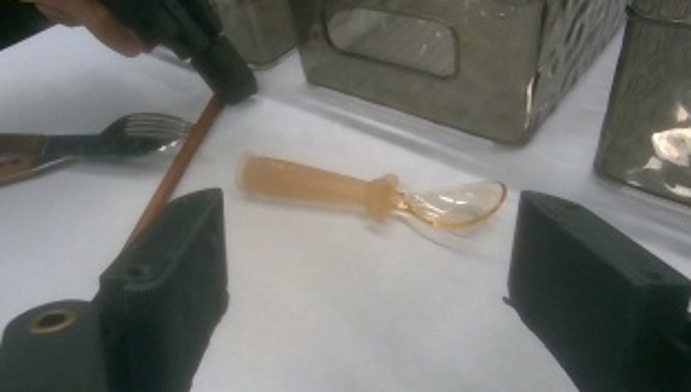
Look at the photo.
Estimate, in the real 3D scene, the distance from the surface at (397,373) to the surface at (658,218). -> 124mm
Are the camera and the surface at (47,235) separated by more than 500mm? -> No
Roughly how much farther back than the surface at (658,218) is the surface at (7,102)? -> 172mm
Looking at this photo, what's the depth of the surface at (444,160)? -> 243mm
how about the surface at (572,173), is it farther than 300mm from the camera -> No
